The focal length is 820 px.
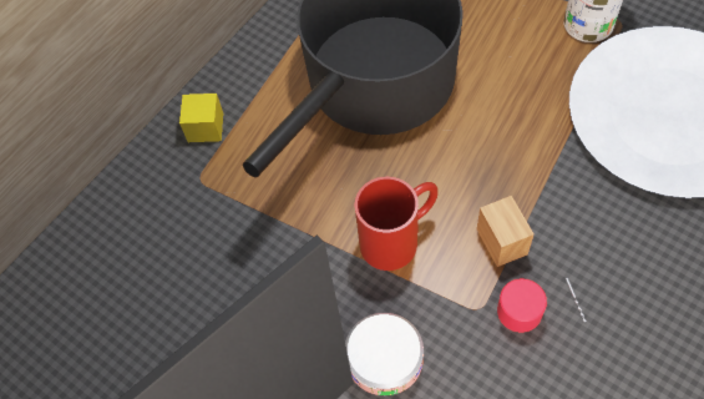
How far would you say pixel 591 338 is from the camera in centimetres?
89.9

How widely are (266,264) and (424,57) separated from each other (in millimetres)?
356

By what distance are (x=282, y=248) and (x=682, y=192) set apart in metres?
0.475

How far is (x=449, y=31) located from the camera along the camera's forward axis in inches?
42.08

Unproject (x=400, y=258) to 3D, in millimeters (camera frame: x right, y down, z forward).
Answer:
(55, 67, 931)

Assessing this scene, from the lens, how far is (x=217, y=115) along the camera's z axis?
40.89 inches

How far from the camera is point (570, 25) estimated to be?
1.088 meters

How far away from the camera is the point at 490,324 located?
91.4cm

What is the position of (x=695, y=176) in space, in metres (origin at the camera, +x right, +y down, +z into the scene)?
(0.410, -0.027, 0.978)

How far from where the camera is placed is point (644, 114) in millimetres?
1033

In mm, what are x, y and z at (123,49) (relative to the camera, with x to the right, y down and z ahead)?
(-353, -232, 1273)

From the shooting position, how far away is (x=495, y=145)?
1.027 metres

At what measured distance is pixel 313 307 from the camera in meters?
0.587

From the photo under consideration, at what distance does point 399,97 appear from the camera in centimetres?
97.7
